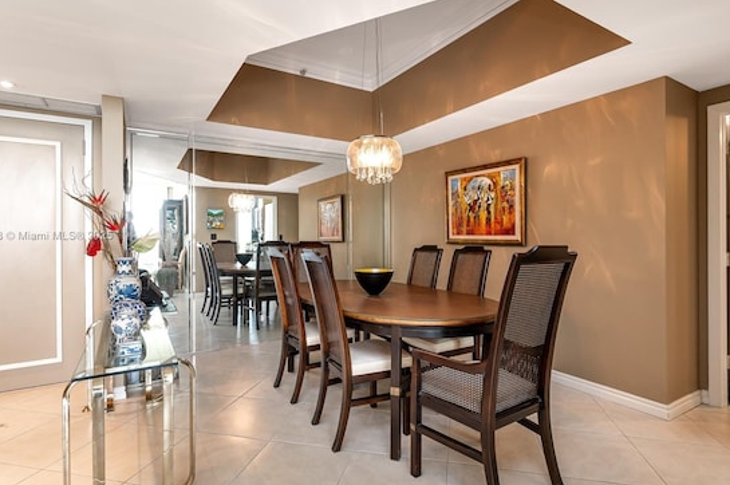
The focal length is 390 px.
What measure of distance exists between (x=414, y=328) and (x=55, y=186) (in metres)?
3.24

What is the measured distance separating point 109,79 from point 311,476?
2853mm

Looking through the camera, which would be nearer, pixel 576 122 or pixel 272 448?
pixel 272 448

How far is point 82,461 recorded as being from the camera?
2.17 meters

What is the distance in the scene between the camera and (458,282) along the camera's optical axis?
3.28 meters

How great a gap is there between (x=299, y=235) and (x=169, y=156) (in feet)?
6.12

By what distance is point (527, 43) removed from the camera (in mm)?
2795

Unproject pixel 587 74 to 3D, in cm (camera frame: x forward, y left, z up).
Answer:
(256, -149, 112)

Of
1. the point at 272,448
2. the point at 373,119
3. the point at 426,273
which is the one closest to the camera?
the point at 272,448

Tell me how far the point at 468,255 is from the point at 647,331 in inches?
52.5

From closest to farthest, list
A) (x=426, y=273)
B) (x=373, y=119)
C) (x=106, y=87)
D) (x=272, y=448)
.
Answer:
(x=272, y=448), (x=106, y=87), (x=426, y=273), (x=373, y=119)

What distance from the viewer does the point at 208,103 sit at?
10.6 ft

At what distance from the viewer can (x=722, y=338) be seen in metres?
2.74

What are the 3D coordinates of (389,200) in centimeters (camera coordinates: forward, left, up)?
(542, -34, 59)

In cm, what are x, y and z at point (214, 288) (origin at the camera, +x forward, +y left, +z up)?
(473, 181, -55)

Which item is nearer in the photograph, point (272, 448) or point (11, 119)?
point (272, 448)

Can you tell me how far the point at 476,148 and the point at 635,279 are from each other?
6.29 ft

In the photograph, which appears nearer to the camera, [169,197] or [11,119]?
[11,119]

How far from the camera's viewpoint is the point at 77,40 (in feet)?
7.09

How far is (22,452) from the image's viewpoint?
2249mm

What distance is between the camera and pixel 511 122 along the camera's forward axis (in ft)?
11.8

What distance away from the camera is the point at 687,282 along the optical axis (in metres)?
2.75

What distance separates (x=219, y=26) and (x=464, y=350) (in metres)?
2.51
